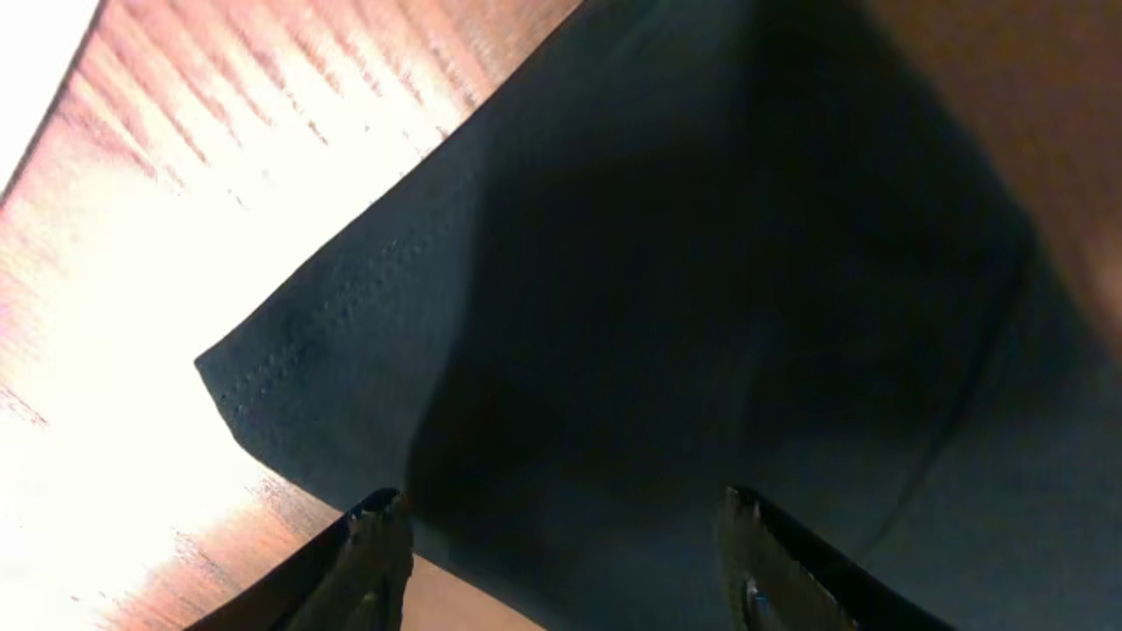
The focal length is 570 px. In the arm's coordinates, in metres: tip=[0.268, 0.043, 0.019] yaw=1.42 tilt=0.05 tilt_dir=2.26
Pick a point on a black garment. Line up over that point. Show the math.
Black garment: at (663, 304)
Spot straight below the gripper: (556, 407)
Offset right in the image ≈ 0.020 m
Offset up in the image ≈ 0.025 m
Image right, in the arm's axes = (cos(yaw), sin(yaw)) = (cos(1.42), sin(1.42)) = (0.150, 0.989)
Image up, in the arm's axes = (-sin(yaw), cos(yaw)) = (-0.989, 0.150)
Move = offset right × image right + offset up × image up = 0.020 × (0.150, 0.989) + 0.025 × (-0.989, 0.150) = (-0.022, 0.024) m
New position = tip + move = (0.268, 0.043) + (-0.022, 0.024) = (0.246, 0.067) m
Distance to move = √((-0.022)² + 0.024²) = 0.033 m
Lined up before moving (within 0.02 m)? 0.033 ≥ 0.02, so no
